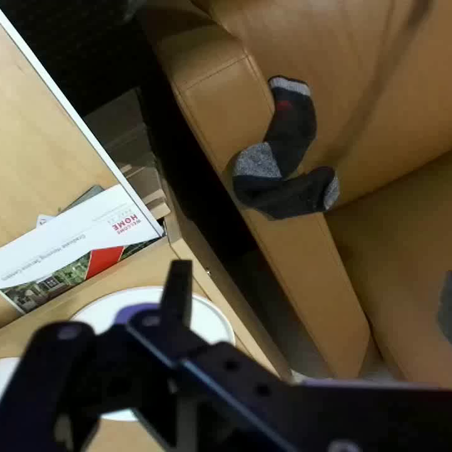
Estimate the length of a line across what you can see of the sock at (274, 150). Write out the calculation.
True size ~ 10.6 cm
Edge pixels: (234, 164), (312, 139)
Size in pixels = sqrt((312 - 234)**2 + (164 - 139)**2) = 82 px
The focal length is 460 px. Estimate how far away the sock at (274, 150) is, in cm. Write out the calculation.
Distance from the camera = focal length * true size / size in pixels = 460 * 10.6 / 82 = 59.5 cm
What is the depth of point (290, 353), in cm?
98.5
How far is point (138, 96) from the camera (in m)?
1.087
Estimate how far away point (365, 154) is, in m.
0.855
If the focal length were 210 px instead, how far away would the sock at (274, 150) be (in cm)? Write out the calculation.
Distance from the camera = focal length * true size / size in pixels = 210 * 10.6 / 82 = 27.1 cm
